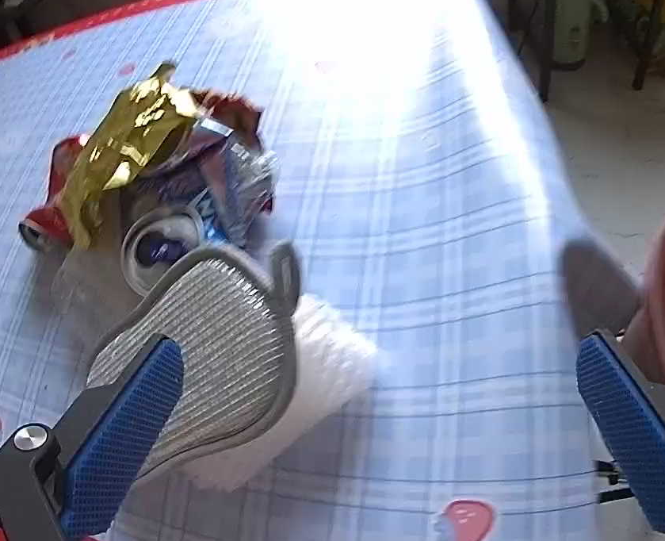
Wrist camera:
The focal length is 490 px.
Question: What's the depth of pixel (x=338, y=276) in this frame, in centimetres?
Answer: Roughly 30.9 centimetres from the viewpoint.

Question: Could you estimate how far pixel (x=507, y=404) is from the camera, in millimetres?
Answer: That's 213 millimetres.

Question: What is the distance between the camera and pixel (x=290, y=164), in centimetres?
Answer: Roughly 36.7 centimetres.

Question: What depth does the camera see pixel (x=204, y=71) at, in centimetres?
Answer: The depth is 46.5 centimetres.

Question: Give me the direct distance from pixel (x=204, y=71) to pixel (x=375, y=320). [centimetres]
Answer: I'd say 33.5 centimetres.

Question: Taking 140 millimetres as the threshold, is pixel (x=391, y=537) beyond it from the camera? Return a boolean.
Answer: True

